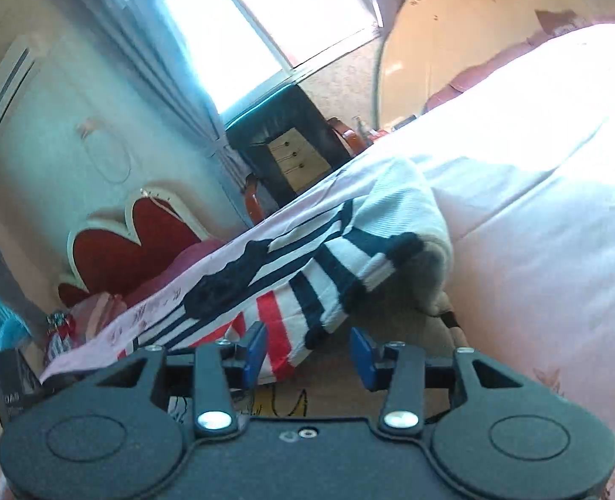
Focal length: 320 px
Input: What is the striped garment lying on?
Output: The striped garment is lying on the bed.
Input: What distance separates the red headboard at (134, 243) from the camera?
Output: The red headboard at (134, 243) sits about 5.9 ft away.
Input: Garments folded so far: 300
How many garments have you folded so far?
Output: I have folded 300 garments so far.
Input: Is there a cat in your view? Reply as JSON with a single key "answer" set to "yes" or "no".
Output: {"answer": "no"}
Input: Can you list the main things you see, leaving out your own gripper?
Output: Bed, striped garment, chair, window, curtain, headboard, wall
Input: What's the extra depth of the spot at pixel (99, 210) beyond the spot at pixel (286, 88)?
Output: The spot at pixel (99, 210) is 1.0 ft farther back.
